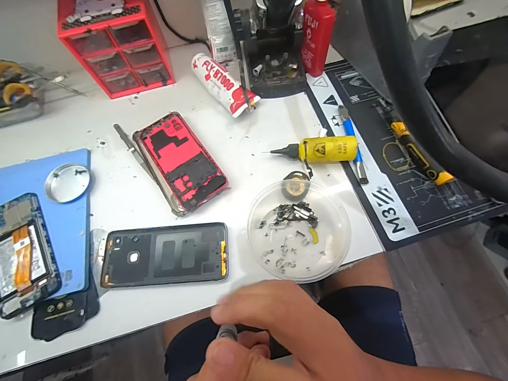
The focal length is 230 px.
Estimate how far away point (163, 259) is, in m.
0.31
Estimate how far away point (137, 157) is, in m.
0.37
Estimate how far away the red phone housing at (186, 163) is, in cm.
35.9
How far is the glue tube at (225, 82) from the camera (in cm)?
40.2
